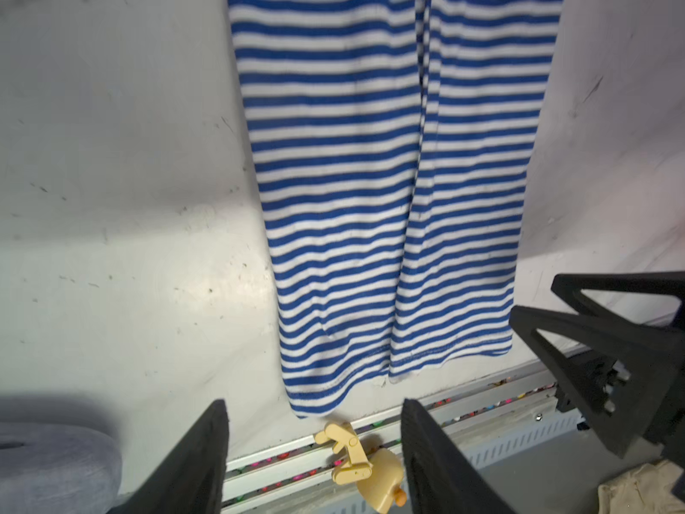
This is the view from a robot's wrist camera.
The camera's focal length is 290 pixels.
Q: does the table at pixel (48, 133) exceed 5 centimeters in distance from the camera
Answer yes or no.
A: yes
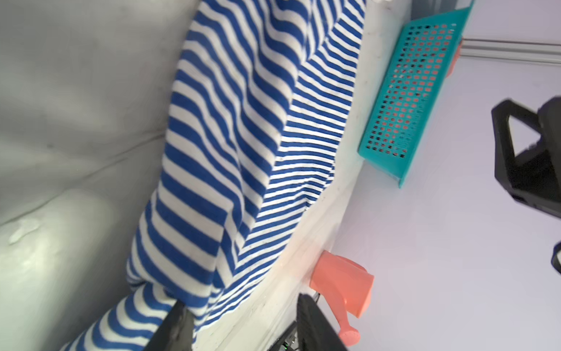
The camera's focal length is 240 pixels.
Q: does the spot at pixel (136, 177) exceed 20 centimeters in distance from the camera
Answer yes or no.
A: no
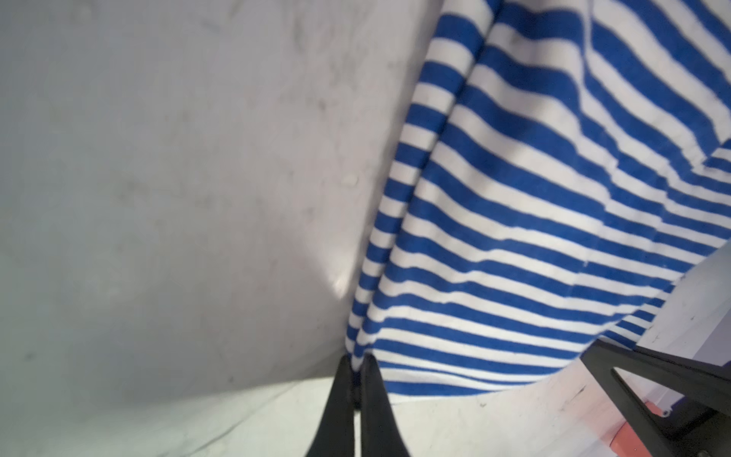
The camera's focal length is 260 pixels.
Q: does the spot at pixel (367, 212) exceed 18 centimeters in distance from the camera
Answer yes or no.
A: no
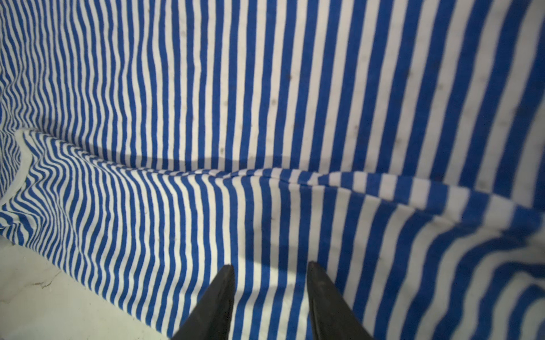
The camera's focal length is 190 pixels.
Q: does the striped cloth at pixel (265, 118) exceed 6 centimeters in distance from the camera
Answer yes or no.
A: yes
